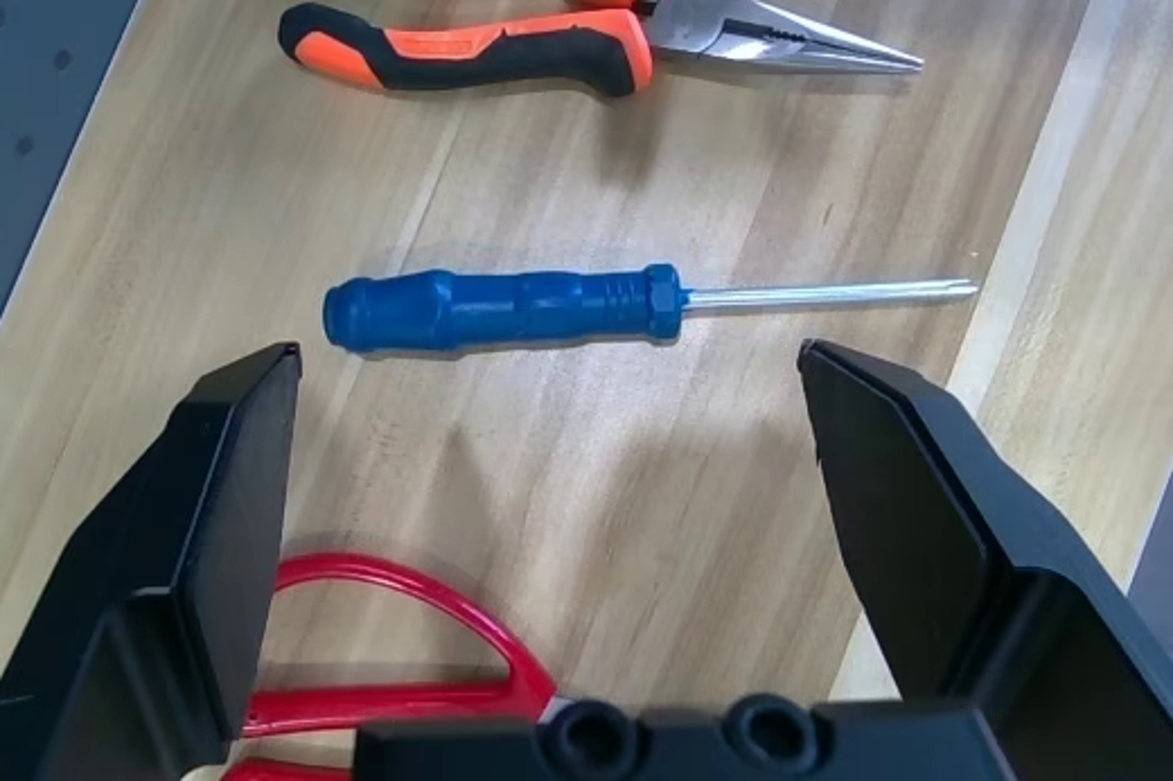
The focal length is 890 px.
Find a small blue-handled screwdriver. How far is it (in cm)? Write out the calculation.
Location: (504, 305)
Edge pixels: (323, 317), (976, 286)
Apparent size = √((976 - 323)² + (317 - 286)²) = 654 px
Real size ≈ 15.9 cm
Distance = focal length × real size / apparent size = 890 × 15.9 / 654 = 21.6 cm
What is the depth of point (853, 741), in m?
0.06
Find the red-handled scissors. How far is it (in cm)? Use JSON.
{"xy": [371, 676], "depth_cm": 22.9}
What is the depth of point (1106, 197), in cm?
20.7
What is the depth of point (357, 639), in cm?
23.1
